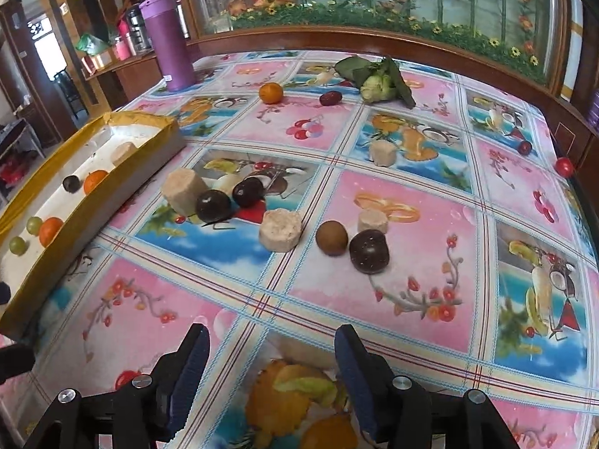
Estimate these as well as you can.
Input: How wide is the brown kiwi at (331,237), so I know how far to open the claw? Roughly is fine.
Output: About 2 centimeters across.
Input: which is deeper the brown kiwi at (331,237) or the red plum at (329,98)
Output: That's the red plum.
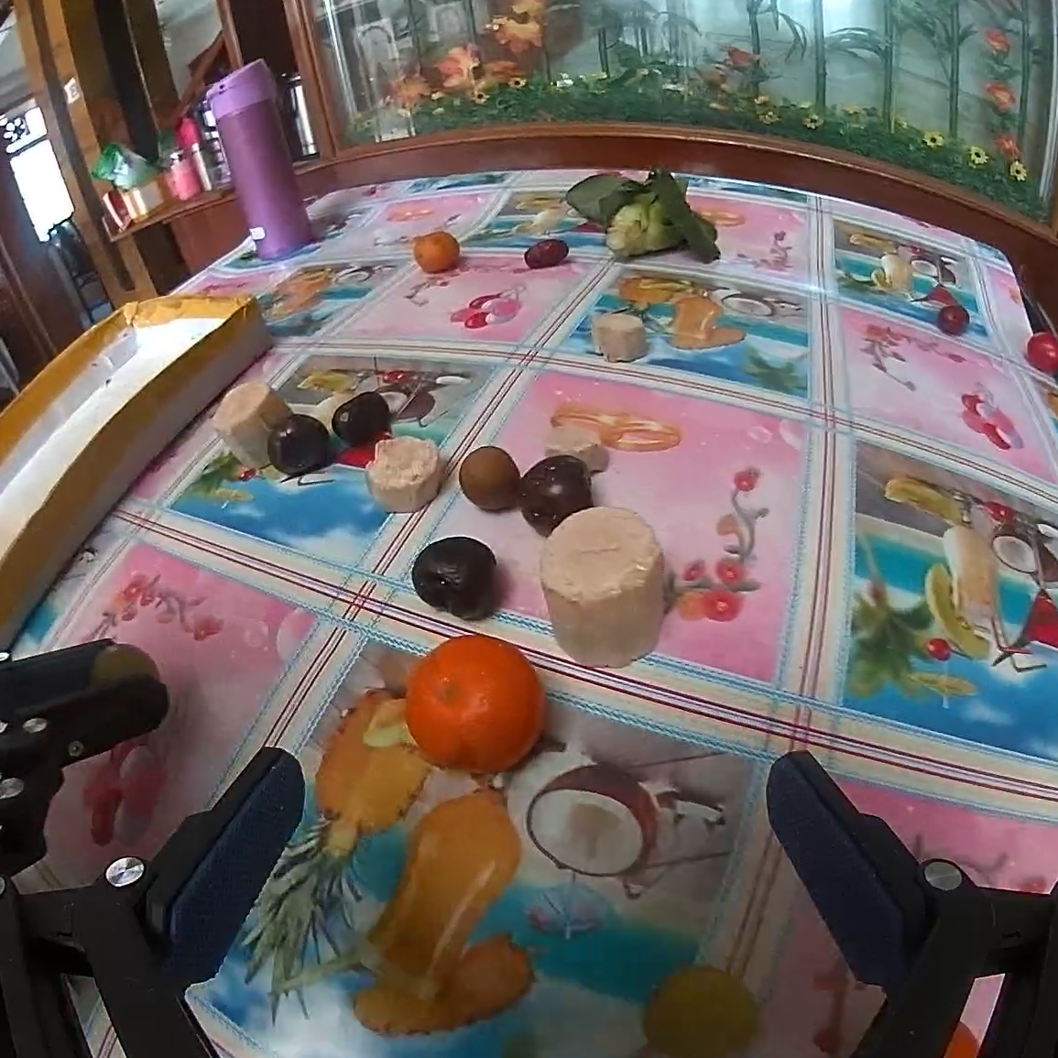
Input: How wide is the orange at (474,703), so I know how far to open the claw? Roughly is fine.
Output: About 3 centimeters across.
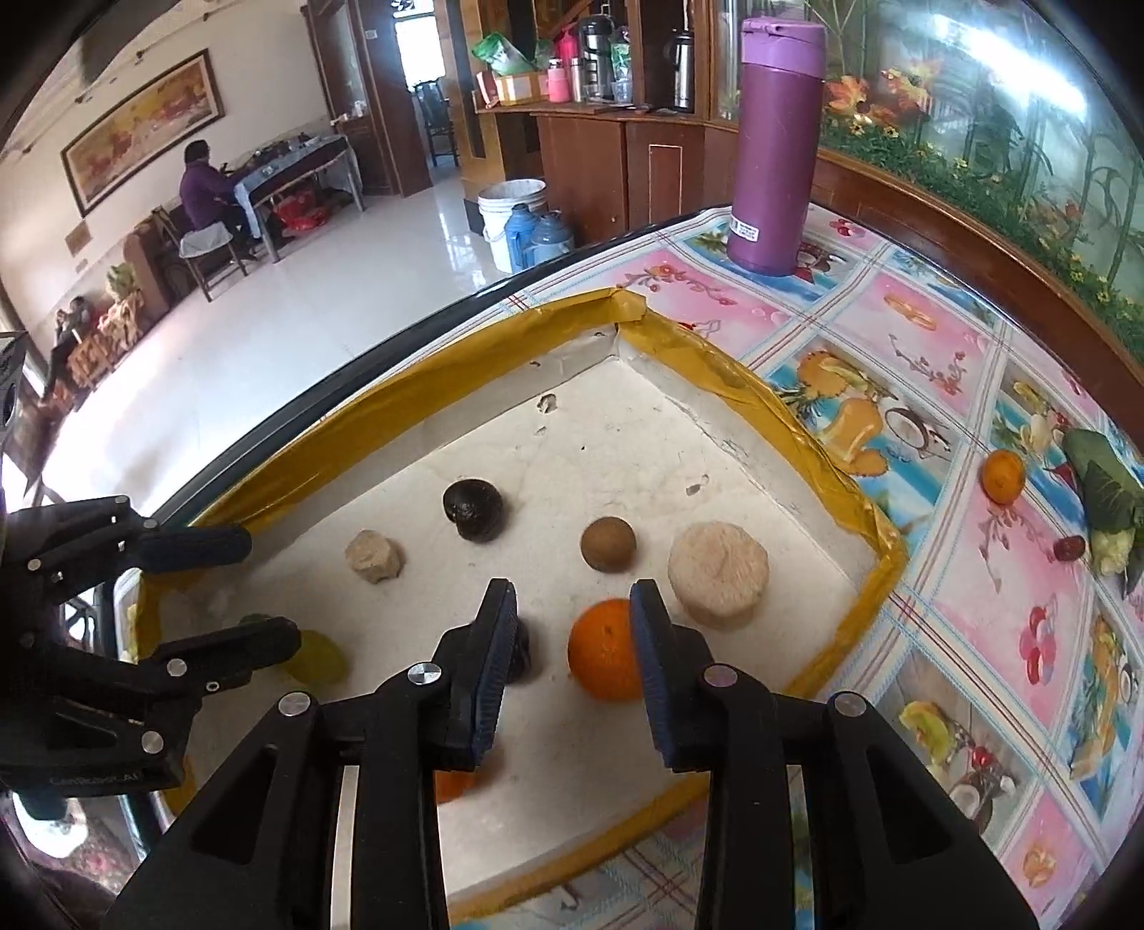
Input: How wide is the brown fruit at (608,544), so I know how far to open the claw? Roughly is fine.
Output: About 2 centimeters across.
